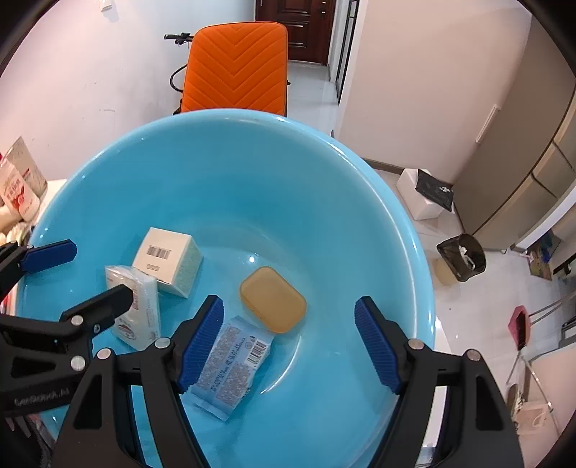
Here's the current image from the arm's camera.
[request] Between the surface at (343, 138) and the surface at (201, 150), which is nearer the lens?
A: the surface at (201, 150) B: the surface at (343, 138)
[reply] A
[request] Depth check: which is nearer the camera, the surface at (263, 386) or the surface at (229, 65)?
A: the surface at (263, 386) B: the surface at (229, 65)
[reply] A
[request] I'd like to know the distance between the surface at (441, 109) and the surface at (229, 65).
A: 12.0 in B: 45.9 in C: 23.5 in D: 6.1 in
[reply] B
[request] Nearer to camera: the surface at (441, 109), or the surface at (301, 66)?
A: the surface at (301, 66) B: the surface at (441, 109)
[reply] B
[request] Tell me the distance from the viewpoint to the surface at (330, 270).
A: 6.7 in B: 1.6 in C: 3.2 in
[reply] A
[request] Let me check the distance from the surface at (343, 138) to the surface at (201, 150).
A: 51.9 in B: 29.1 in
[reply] A
